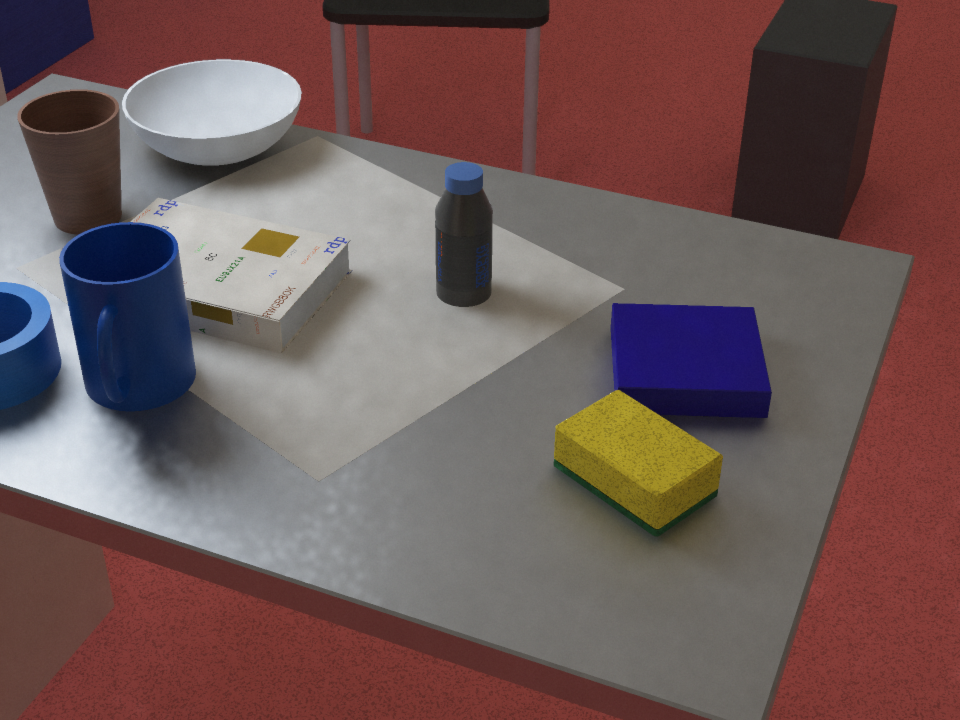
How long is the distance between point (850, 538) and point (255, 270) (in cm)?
133.7

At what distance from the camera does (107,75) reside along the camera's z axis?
3492mm

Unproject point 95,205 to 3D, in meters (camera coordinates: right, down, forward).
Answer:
(-0.336, -0.135, 1.221)

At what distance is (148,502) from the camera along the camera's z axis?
958mm

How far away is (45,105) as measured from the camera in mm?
1224

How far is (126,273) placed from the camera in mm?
1059

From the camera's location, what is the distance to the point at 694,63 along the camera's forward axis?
3.576 meters

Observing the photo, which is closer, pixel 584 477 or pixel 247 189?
pixel 584 477

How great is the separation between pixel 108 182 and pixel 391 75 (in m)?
2.357

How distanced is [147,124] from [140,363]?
0.425 meters

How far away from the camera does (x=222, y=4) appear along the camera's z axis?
12.667 ft

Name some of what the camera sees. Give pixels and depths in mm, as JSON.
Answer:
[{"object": "box", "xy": [690, 359], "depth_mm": 1052}, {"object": "bottle", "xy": [463, 238], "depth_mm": 1111}]

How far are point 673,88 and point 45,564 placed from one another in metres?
2.137

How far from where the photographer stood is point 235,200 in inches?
50.67

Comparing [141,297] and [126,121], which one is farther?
[126,121]

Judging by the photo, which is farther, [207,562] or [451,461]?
[451,461]

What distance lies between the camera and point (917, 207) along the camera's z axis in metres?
2.999

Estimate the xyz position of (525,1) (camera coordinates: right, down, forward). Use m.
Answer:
(0.088, -0.696, 2.713)
